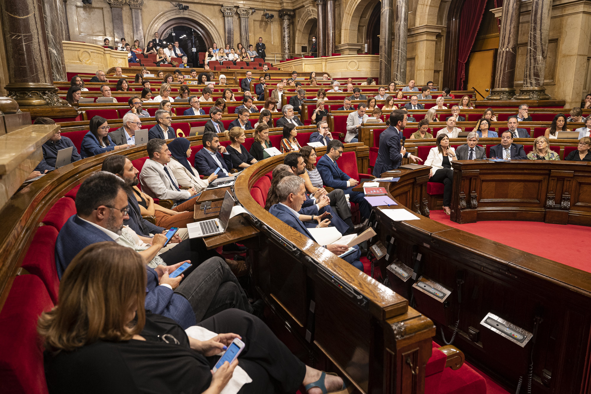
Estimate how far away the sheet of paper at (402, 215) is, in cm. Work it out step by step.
Edges: (380, 210), (419, 219)
Physical size ≈ 24.7 cm
Size in the image = sqrt((419 - 380)^2 + (219 - 210)^2) = 40 px
Focal length ≈ 380 px
Depth = focal length * physical size / size in the image = 380 * 24.7 / 40 = 234.7 cm
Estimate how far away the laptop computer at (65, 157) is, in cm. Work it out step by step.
Edges: (74, 147), (56, 168)
Physical size ≈ 23.4 cm
Size in the image = sqrt((74 - 56)^2 + (168 - 147)^2) = 28 px
Depth = focal length * physical size / size in the image = 380 * 23.4 / 28 = 317.6 cm
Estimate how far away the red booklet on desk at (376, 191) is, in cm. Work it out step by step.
Edges: (364, 191), (386, 191)
Physical size ≈ 16.7 cm
Size in the image = 386 - 364 = 22 px
Depth = focal length * physical size / size in the image = 380 * 16.7 / 22 = 288.5 cm
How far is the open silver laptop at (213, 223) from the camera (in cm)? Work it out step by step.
Edges: (190, 238), (234, 201)
Physical size ≈ 31.7 cm
Size in the image = sqrt((234 - 190)^2 + (238 - 201)^2) = 57 px
Depth = focal length * physical size / size in the image = 380 * 31.7 / 57 = 211.3 cm
